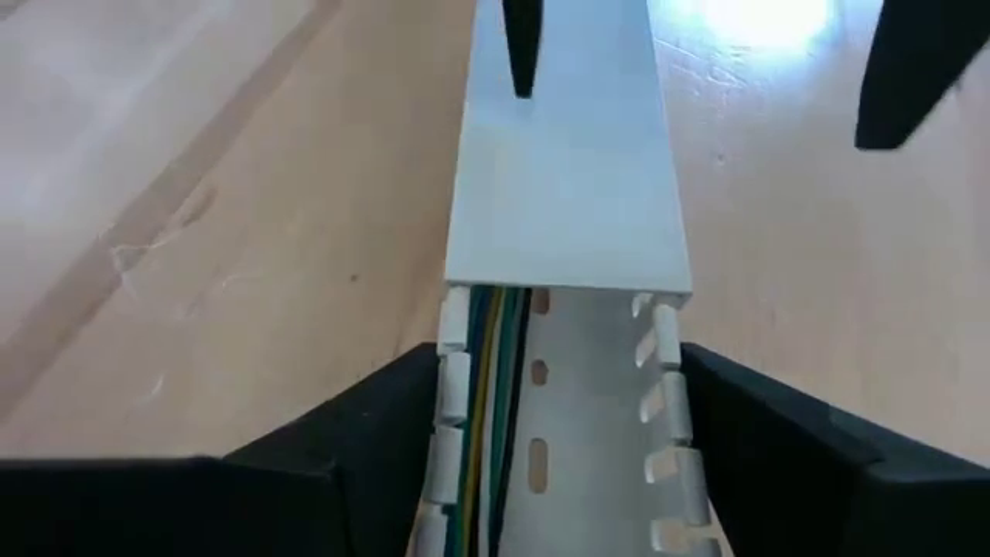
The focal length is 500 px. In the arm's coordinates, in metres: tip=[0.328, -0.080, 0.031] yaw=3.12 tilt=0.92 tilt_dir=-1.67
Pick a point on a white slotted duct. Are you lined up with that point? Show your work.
White slotted duct: at (565, 186)
Going straight down, the gripper lands at: (527, 412)
Offset right in the picture: about 0.002 m
Offset up in the picture: about 0.034 m
Picture right, in the arm's axes = (cos(yaw), sin(yaw)) = (cos(3.12), sin(3.12)) = (-1.000, 0.022)
Picture up, in the arm's axes = (-sin(yaw), cos(yaw)) = (-0.022, -1.000)
Move = offset right * picture right + offset up * picture up = 0.002 * (-1.000, 0.022) + 0.034 * (-0.022, -1.000) = (-0.003, -0.034) m
Target = tip + move = (0.328, -0.080) + (-0.003, -0.034) = (0.325, -0.114) m
Length of the move = sqrt((-0.003)^2 + (-0.034)^2) = 0.034 m
Lined up (within 0.02 m)? 0.034 >= 0.02, so no
